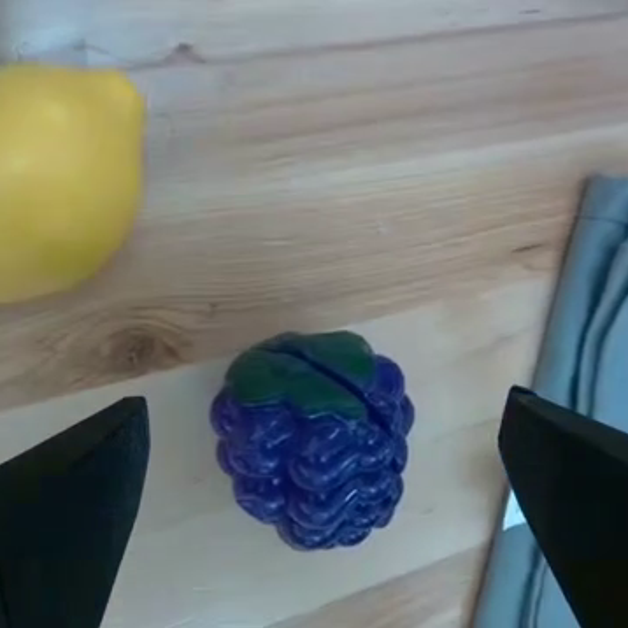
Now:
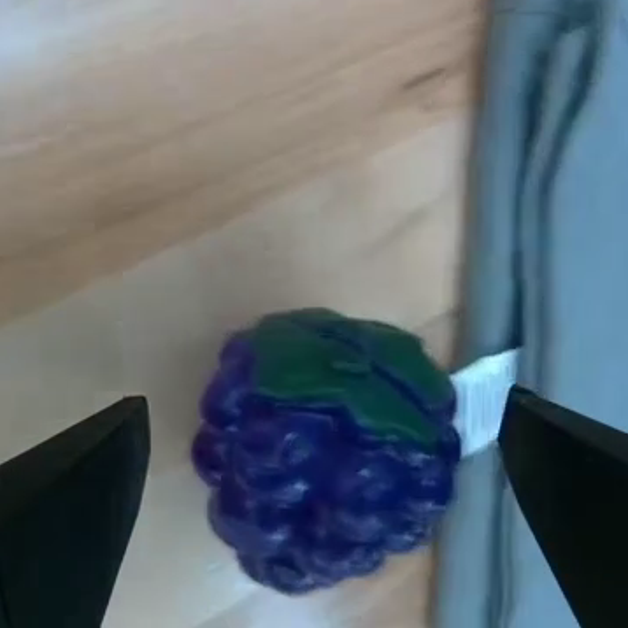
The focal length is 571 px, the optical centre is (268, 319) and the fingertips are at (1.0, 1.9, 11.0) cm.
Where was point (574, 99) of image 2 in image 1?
out of view
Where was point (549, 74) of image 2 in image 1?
[614, 262]
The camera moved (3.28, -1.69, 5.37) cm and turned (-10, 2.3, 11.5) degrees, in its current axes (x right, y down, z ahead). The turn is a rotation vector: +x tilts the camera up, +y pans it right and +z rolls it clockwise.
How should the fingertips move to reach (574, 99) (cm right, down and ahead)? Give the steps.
Same point in image 1: out of view, so can't triangulate
Estimated depth ≈ 12.1 cm
Right of the camera = (x − centre x) × depth / focal length = (574 − 268) × 12.1 / 571 = 6.5 cm
Down from the camera = (y − centre y) × depth / focal length = (99 − 319) × 12.1 / 571 = -4.7 cm
Offset = (right, down, depth) − fingertips = (6.5, -4.7, 12.1) − (1.0, 1.9, 11.0) = (5.5, -6.6, 1.1) cm
Between the fingers? no
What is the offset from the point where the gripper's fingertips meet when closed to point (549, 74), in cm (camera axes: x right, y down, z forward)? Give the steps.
Same point in image 1: (614, 262)
Lens distortion: small
With the camera's turn undone = (614, 262) rotated by (10, -2.3, -11.5) degrees = (569, 93)
Disparity in x = 569 − 549 = 20 px
Pixels from centre = 569 − 268 = 301 px
Depth = (focal length × move right − pixels from centre × move ahead) / disparity = (571 × 3.28 − 301 × 5.37) / 20 = (1872.88 − 1616.37) / 20 = 256.51 / 20 = 12.8 cm
Right of the camera = (x − centre x) × depth / focal length = (549 − 268) × 12.8 / 571 = 6.3 cm
Down from the camera = (y − centre y) × depth / focal length = (74 − 319) × 12.8 / 571 = -5.5 cm
Offset = (right, down, depth) − fingertips = (6.3, -5.5, 12.8) − (1.0, 1.9, 11.0) = (5.3, -7.4, 1.8) cm
Between the fingers? no
